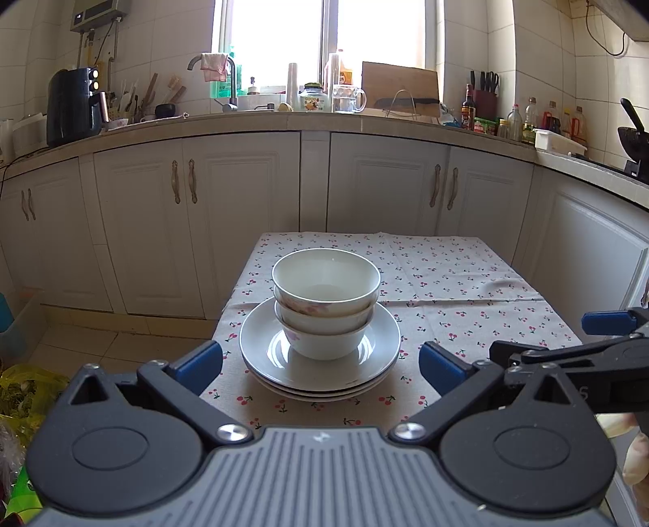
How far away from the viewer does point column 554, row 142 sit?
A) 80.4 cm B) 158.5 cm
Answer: A
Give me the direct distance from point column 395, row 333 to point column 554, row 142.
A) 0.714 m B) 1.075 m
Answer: B
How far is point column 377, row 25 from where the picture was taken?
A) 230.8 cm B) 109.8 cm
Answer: B
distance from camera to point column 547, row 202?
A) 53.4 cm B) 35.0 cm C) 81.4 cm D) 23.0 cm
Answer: C
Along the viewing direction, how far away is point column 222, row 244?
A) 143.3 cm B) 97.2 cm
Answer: B
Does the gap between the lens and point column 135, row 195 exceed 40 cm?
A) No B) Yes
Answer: B
